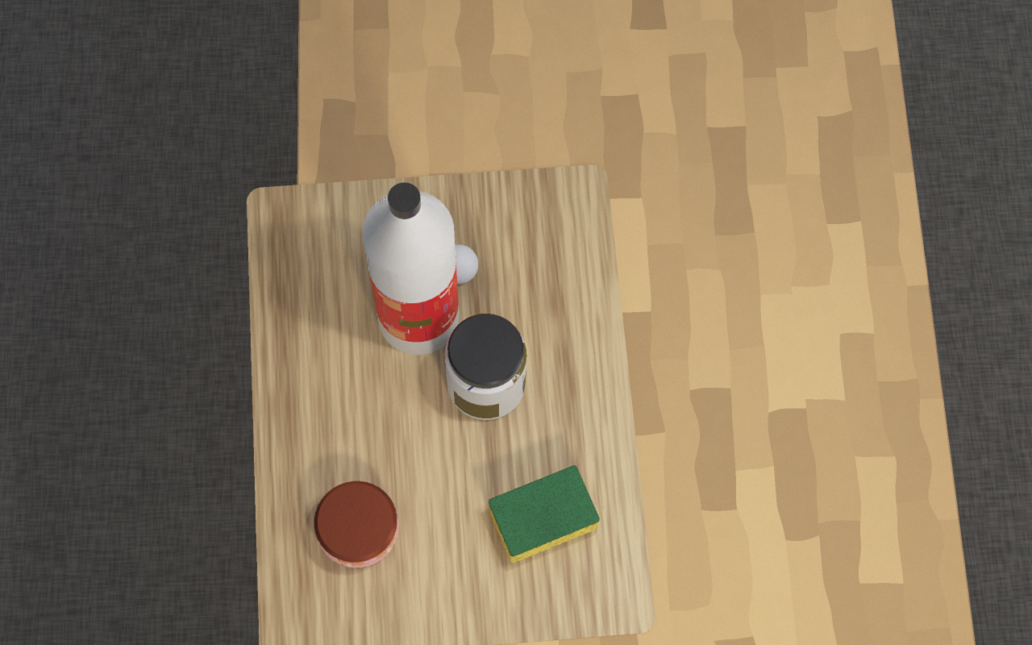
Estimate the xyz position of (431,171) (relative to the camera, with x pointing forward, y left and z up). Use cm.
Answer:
(192.0, 9.5, 17.0)

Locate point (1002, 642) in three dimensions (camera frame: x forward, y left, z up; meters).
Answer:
(2.623, -0.746, -0.490)

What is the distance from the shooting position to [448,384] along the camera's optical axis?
5.864 ft

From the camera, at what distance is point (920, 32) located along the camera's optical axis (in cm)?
299.3

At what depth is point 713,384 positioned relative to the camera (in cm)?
183.5

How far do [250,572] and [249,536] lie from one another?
0.184 feet

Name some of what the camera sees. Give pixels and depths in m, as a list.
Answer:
- can [356, 524]: 1.741 m
- jar [485, 366]: 1.717 m

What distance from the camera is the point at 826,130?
1.942 meters

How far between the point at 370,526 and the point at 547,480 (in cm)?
18.6

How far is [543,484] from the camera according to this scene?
69.10 inches

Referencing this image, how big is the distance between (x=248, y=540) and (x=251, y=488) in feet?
0.272

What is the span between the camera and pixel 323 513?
1744 mm

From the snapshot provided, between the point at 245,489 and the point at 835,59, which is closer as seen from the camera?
the point at 835,59

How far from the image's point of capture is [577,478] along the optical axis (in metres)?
1.758

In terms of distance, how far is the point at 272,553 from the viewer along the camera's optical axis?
1.765m

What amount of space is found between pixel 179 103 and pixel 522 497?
1.428 metres

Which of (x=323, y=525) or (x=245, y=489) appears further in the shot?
(x=245, y=489)

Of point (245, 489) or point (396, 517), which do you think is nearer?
point (396, 517)
